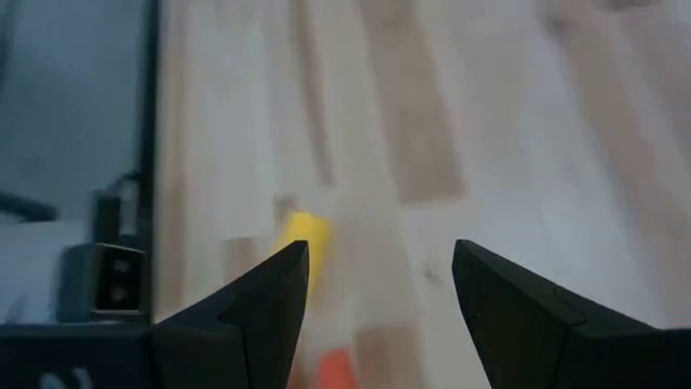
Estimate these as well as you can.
Going by the hand-eye camera, the hand must shift toward the orange block @ (337, 374) down.
Compared with the fingertips, the orange block @ (337, 374) sits off to the side by 18 mm to the left.
